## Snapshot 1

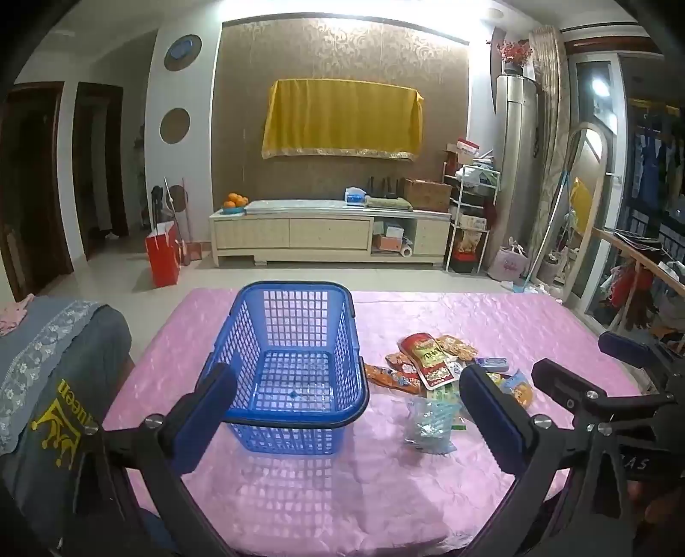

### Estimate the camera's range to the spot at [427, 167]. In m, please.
1.90 m.

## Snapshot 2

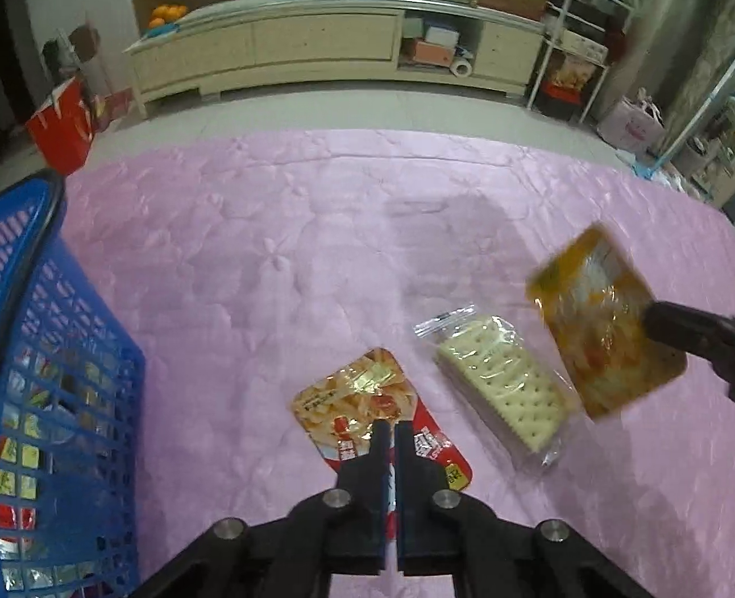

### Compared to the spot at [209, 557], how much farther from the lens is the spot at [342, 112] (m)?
1.08 m.

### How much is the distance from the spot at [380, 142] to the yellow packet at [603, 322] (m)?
0.25 m.

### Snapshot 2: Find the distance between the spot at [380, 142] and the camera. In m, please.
0.31 m.

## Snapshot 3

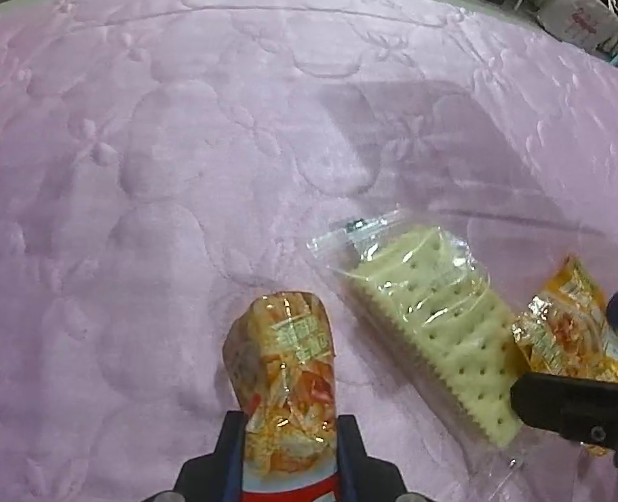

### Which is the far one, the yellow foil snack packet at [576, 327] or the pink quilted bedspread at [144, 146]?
The pink quilted bedspread.

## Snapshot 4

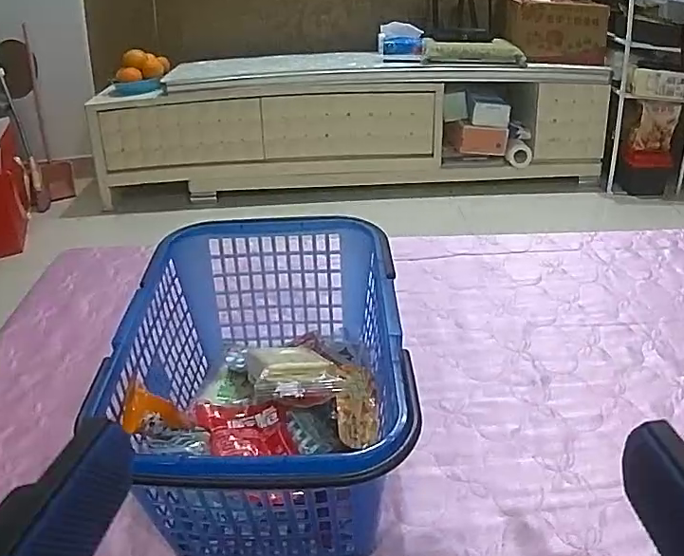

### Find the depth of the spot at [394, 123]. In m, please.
1.77 m.

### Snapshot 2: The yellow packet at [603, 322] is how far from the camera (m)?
0.15 m.

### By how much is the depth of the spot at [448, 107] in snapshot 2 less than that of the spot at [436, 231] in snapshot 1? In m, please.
0.60 m.

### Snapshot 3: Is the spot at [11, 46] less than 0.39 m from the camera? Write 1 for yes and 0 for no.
1

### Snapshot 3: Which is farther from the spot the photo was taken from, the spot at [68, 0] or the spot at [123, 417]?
The spot at [68, 0].

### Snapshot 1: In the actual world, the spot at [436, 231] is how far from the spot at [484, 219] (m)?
0.38 m.

